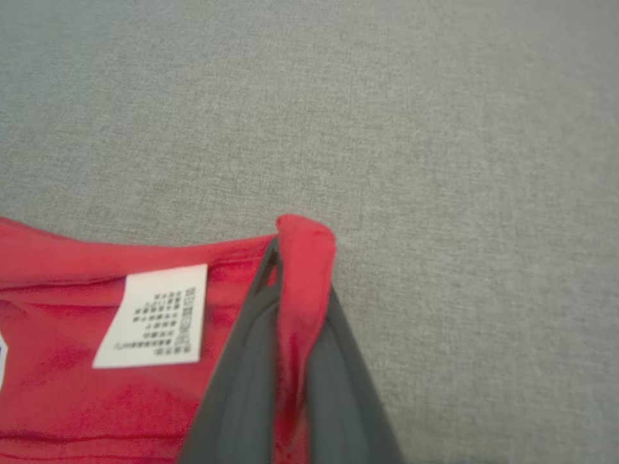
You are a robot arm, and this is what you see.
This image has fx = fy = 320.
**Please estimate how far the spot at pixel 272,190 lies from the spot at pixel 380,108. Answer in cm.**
8.1

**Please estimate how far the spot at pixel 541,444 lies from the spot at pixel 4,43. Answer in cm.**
40.1

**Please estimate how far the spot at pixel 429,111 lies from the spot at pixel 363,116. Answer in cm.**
3.8

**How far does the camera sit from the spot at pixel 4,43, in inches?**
8.4

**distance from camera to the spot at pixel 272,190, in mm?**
158

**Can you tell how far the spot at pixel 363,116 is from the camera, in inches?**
7.0

